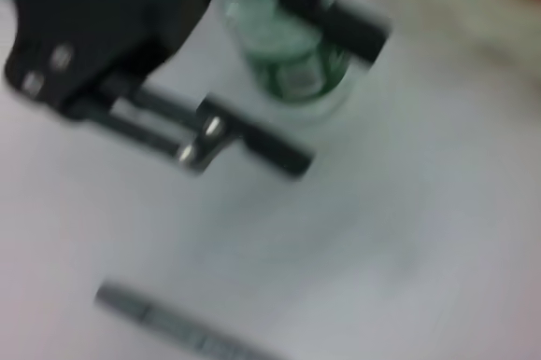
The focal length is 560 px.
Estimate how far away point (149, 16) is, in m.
0.16
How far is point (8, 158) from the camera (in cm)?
37.4
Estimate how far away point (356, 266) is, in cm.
31.4
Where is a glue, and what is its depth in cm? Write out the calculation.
Pixel: (188, 336)
Edge pixels: (196, 353), (209, 326)
Size in pixels = sqrt((209 - 196)^2 + (353 - 326)^2) = 30 px
Real size: about 1.6 cm
Distance = focal length * real size / size in pixels = 560 * 1.6 / 30 = 29.9 cm
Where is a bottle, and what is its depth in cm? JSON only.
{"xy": [294, 74], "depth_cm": 29.1}
